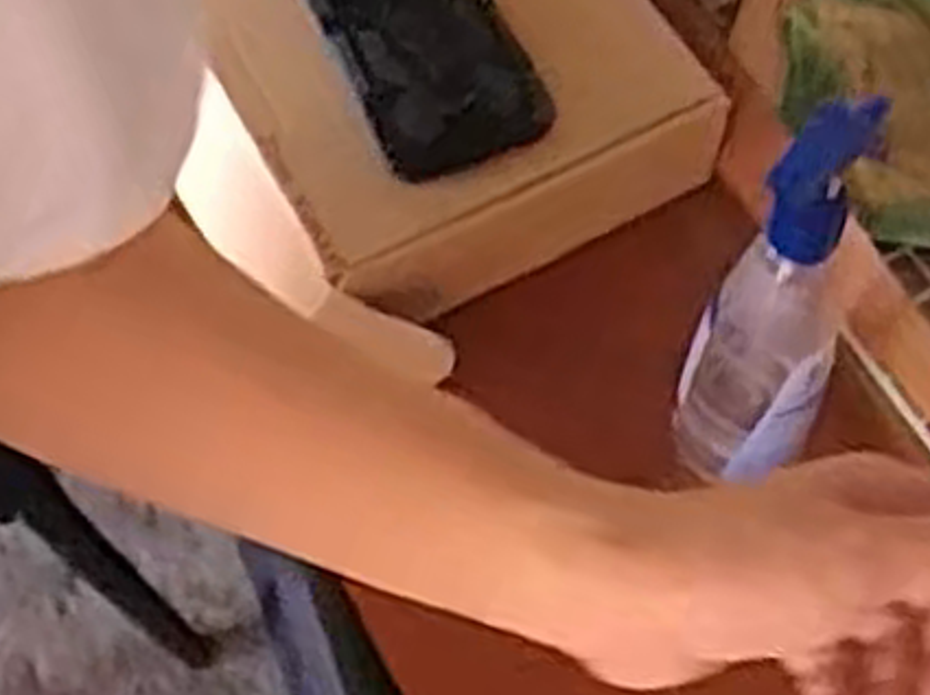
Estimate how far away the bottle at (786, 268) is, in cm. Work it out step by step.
Endpoints: (839, 102), (721, 483)
True span ≈ 15.9 cm
Apparent span = √((839 − 721)² + (483 − 102)²) = 399 px
Focal length ≈ 1580 px
Depth = focal length × true span ÷ apparent span = 1580 × 15.9 ÷ 399 = 63.0 cm
